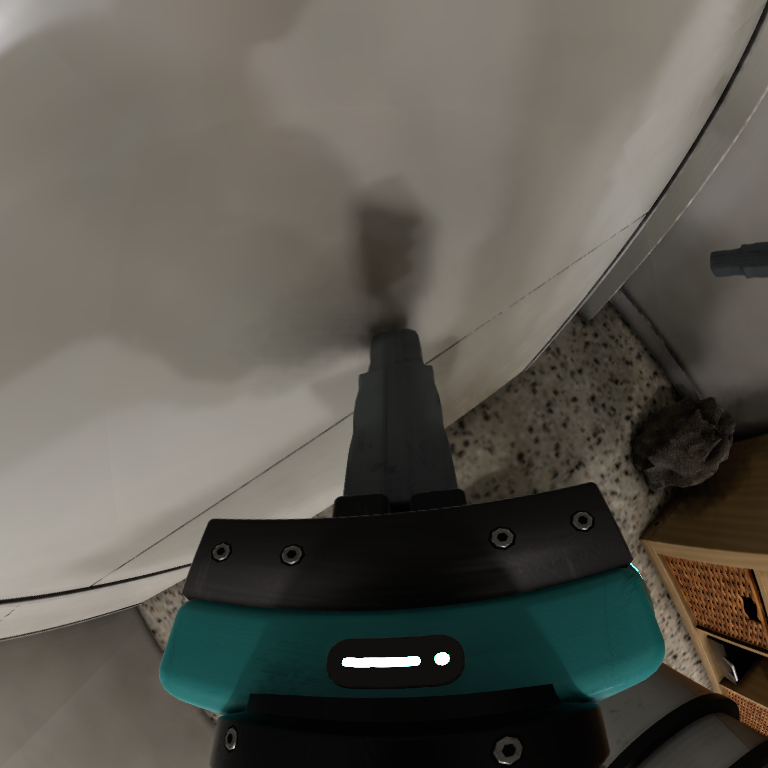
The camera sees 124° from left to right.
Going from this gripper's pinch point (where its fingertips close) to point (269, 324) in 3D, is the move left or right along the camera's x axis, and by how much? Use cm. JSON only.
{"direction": "left", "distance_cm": 4.3}

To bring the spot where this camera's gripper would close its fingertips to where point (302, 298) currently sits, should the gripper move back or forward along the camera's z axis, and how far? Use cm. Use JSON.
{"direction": "back", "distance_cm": 5.8}

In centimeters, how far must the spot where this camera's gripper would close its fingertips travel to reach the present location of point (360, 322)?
2.7

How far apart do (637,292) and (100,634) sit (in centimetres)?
174.2

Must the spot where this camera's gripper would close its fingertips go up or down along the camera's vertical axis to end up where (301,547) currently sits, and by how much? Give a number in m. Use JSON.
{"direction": "down", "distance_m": 0.047}

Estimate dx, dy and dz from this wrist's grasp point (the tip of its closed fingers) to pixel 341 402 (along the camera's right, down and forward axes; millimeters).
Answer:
(-32, 29, 50)

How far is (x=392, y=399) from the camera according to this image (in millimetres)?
114

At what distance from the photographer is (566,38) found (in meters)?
0.059

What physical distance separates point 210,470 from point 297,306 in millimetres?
123

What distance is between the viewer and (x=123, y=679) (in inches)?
19.76

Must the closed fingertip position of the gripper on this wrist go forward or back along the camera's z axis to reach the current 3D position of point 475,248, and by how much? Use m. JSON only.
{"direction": "back", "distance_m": 0.018}

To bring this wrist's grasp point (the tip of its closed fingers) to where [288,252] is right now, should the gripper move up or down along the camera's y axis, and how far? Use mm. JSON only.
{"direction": "up", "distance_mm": 18}

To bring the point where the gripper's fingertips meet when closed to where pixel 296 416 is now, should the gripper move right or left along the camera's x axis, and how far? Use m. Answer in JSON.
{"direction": "left", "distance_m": 0.054}

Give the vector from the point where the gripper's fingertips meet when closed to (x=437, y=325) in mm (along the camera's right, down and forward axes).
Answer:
(26, -17, 37)

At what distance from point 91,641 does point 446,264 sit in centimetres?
110.9

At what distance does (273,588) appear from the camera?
0.168 feet

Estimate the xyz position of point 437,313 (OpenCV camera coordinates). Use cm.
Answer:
(2.9, -3.8, 18.9)

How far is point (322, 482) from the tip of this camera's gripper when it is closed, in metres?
0.312

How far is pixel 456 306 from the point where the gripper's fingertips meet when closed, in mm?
53

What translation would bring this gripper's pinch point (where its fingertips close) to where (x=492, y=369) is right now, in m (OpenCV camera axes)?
(0.149, -0.003, 0.321)
